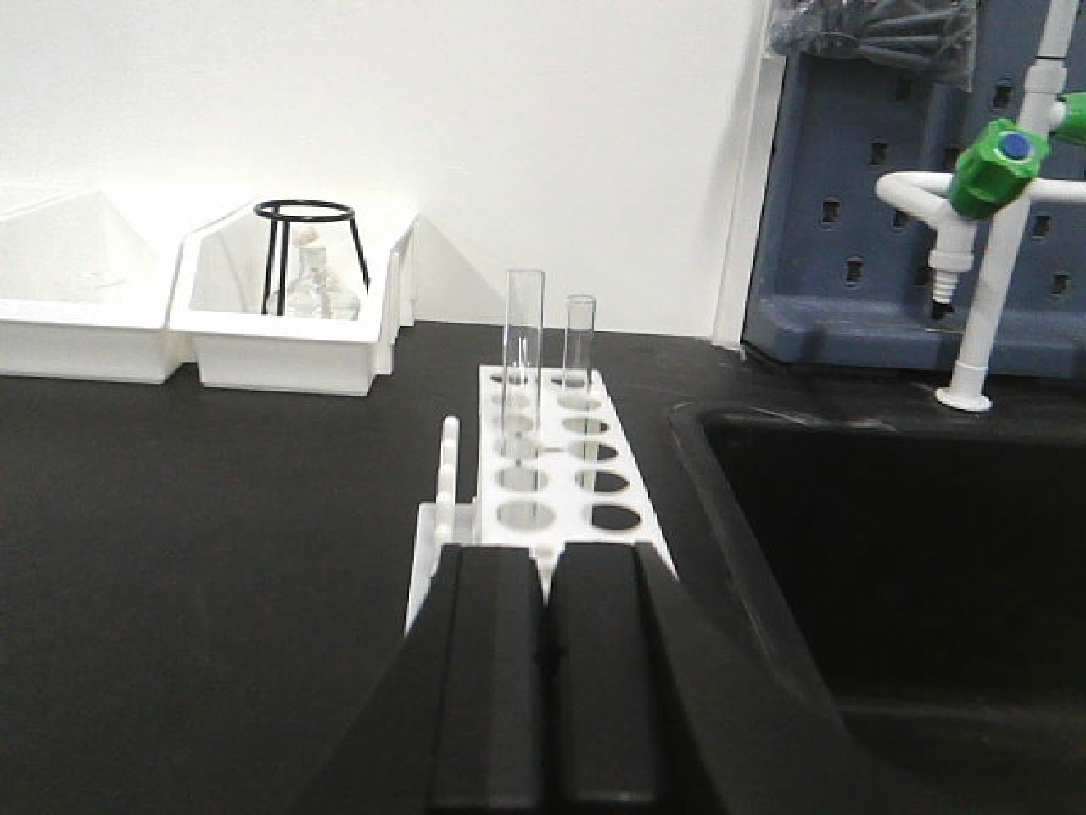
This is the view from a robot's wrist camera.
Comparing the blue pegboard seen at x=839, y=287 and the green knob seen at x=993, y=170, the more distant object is the blue pegboard.
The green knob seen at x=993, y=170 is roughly 0.039 m across.
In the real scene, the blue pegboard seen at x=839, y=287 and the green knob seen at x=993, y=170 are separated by 0.353 m, point to point.
